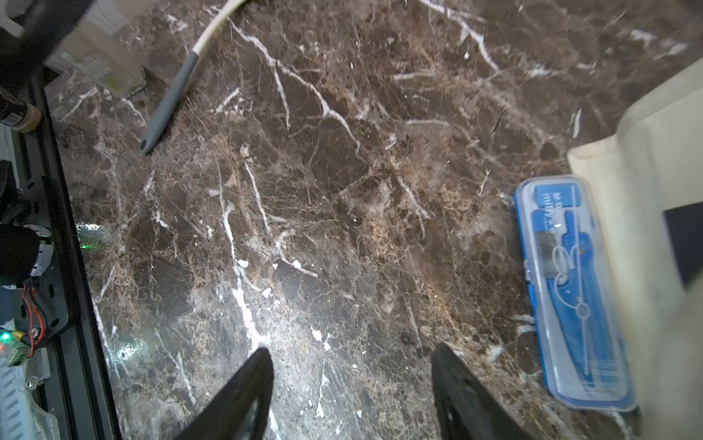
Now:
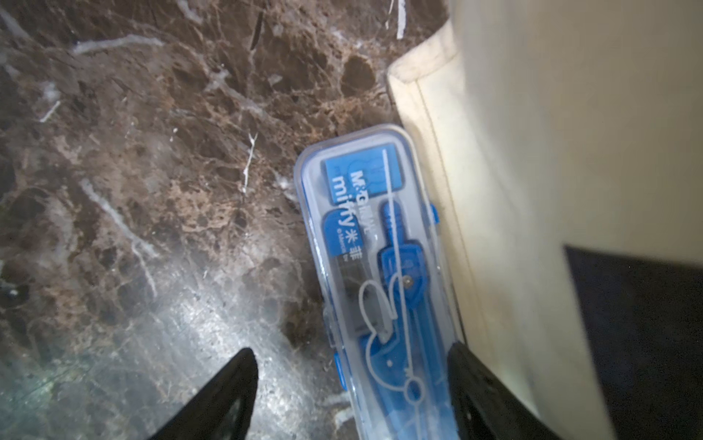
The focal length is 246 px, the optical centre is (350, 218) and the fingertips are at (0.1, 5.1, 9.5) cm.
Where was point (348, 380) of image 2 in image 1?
[537, 299]
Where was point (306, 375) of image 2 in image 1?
[502, 299]
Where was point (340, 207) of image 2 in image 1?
[544, 208]
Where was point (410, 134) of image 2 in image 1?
[583, 182]
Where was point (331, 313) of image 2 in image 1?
[530, 261]
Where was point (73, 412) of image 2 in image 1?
[369, 285]
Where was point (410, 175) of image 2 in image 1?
[585, 201]
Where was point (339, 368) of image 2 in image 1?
[531, 293]
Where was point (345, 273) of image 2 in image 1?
[544, 240]
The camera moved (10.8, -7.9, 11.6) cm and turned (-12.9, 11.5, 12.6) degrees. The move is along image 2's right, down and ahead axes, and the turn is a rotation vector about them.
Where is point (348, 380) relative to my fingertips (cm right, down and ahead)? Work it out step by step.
In image 1: (537, 299)
Lens distortion: small
Without the rotation = (537, 299) rotated by (12.9, -11.5, -12.6) degrees = (470, 204)
Parallax in y = 204 - 380 = -176 px
Pixels from centre = 204 - 218 = -14 px
Depth = (focal length · move down - pixels from centre · move ahead) / parallax = (246 · (-7.9) - (-14) · 11.6) / (-176) = (-1943.4 - (-162.4)) / (-176) = -1781 / (-176) = 10.1 cm
Right of the camera ≈ -0.1 cm
Down from the camera ≈ 6.2 cm
Offset = (right, down, depth) - fingertips = (-0.1, 6.2, 10.1) - (0.1, 5.1, 9.5) = (-0.2, 1.1, 0.6) cm
Would closing now pinch that exact spot? maybe
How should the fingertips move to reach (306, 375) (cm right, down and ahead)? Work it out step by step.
In image 1: (502, 299)
Lens distortion: small
Without the rotation = (502, 299) rotated by (12.9, -11.5, -12.6) degrees = (444, 211)
Parallax in y = 211 - 375 = -164 px
Pixels from centre = 211 - 218 = -7 px
Depth = (focal length · move down - pixels from centre · move ahead) / parallax = (246 · (-7.9) - (-7) · 11.6) / (-164) = (-1943.4 - (-81.2)) / (-164) = -1862.2 / (-164) = 11.4 cm
Right of the camera ≈ -2.0 cm
Down from the camera ≈ 6.8 cm
Offset = (right, down, depth) - fingertips = (-2.0, 6.8, 11.4) - (0.1, 5.1, 9.5) = (-2.1, 1.7, 1.9) cm
Would closing now pinch that exact spot? no
